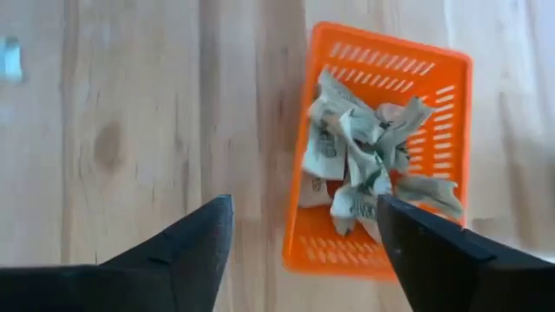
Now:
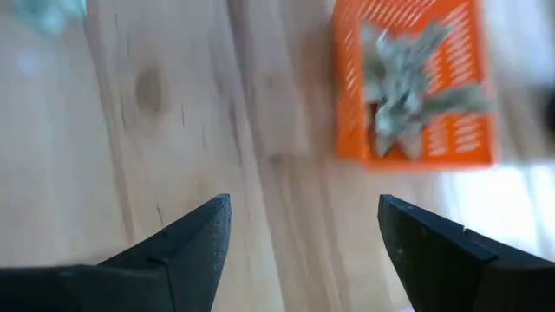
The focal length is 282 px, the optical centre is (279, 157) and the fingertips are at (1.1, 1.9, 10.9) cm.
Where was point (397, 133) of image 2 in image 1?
[359, 216]
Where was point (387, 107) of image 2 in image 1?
[349, 186]
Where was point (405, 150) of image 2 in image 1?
[370, 233]
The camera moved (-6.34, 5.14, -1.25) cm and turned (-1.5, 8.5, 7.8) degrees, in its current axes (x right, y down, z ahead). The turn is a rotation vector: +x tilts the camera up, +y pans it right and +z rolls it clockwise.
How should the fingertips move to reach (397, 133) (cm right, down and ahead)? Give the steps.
In image 1: (359, 216)
Lens distortion: small
With the camera's turn undone = (359, 216) rotated by (1.5, -8.5, -7.8) degrees = (322, 198)
Disparity in x = 322 - 397 = -75 px
Pixels from centre = 322 - 279 = 43 px
Depth = (focal length × move right - pixels from centre × move ahead) / disparity = (282 × (-6.34) - 43 × (-1.25)) / (-75) = (-1787.88 - (-53.75)) / (-75) = -1734.13 / (-75) = 23.1 cm
Right of the camera = (x - centre x) × depth / focal length = (397 - 279) × 23.1 / 282 = 9.7 cm
Down from the camera = (y - centre y) × depth / focal length = (133 - 157) × 23.1 / 282 = -2.0 cm
Offset = (right, down, depth) - fingertips = (9.7, -2.0, 23.1) - (1.1, 1.9, 10.9) = (8.6, -3.9, 12.2) cm
Would the fingertips close on that exact spot? no
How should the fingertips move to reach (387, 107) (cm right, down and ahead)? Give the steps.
In image 1: (349, 186)
Lens distortion: small
With the camera's turn undone = (349, 186) rotated by (1.5, -8.5, -7.8) degrees = (309, 171)
Disparity in x = 309 - 387 = -78 px
Pixels from centre = 309 - 279 = 30 px
Depth = (focal length × move right - pixels from centre × move ahead) / disparity = (282 × (-6.34) - 30 × (-1.25)) / (-78) = (-1787.88 - (-37.5)) / (-78) = -1750.38 / (-78) = 22.4 cm
Right of the camera = (x - centre x) × depth / focal length = (387 - 279) × 22.4 / 282 = 8.6 cm
Down from the camera = (y - centre y) × depth / focal length = (107 - 157) × 22.4 / 282 = -4.0 cm
Offset = (right, down, depth) - fingertips = (8.6, -4.0, 22.4) - (1.1, 1.9, 10.9) = (7.5, -5.9, 11.5) cm
Would the fingertips close on that exact spot? no
